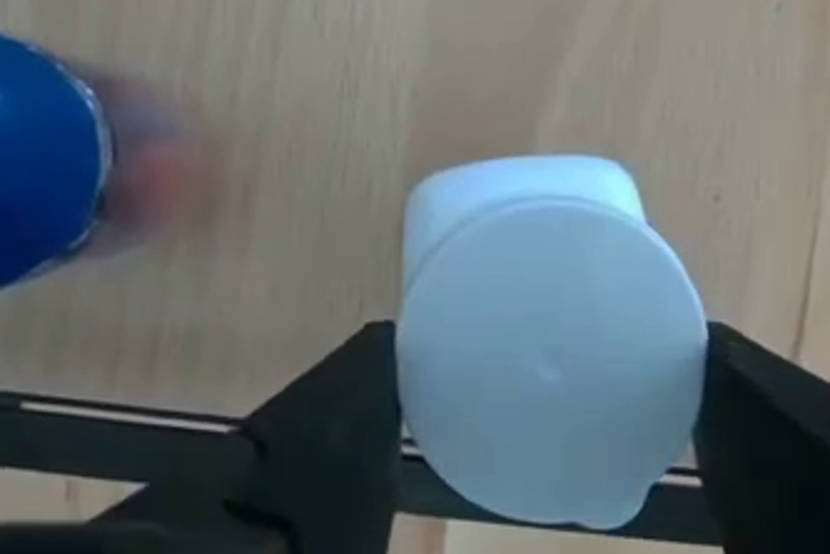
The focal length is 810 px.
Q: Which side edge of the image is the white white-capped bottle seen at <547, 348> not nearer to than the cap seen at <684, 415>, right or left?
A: Right.
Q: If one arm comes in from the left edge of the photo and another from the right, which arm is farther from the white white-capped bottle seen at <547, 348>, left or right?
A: Left.
